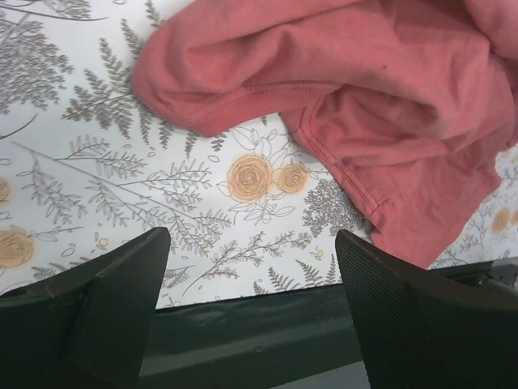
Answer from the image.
what's the forward distance to the pink t-shirt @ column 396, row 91 from the fingertips along the approach axis
Write numbers in words.

ten centimetres

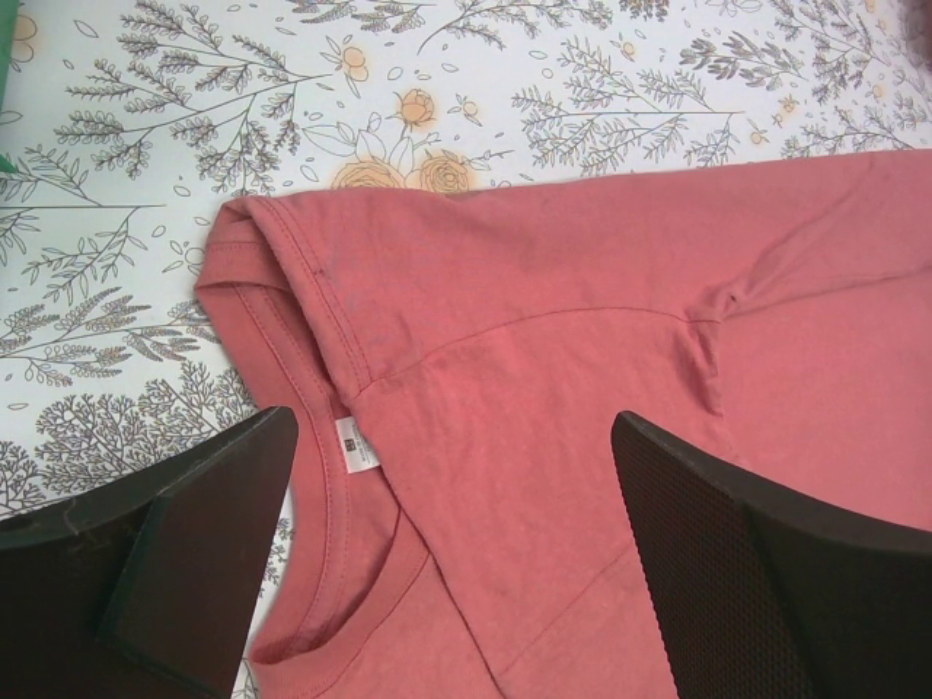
what's the forward distance to the dusty-rose t-shirt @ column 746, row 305 from the fingertips along the approach axis
Write numbers in words.

seventeen centimetres

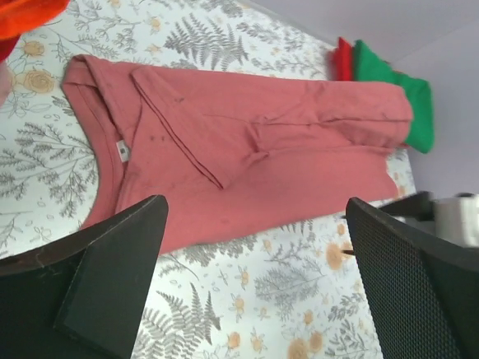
what's the forward distance to the floral table covering from the fingertips along the approach axis
Write numbers in words.

seven centimetres

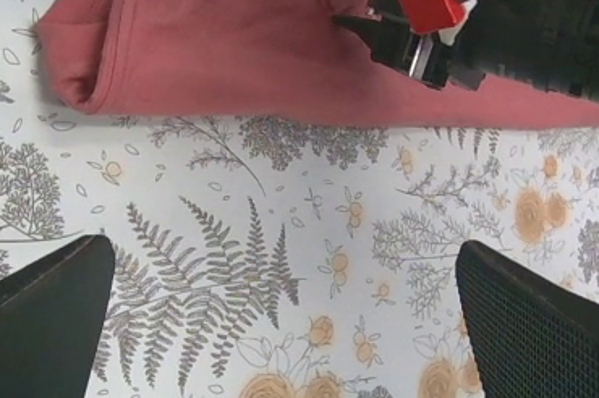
what's the forward distance to the dusty-rose t-shirt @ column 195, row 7 from the fingertips along the approach axis
Write numbers in words.

twenty centimetres

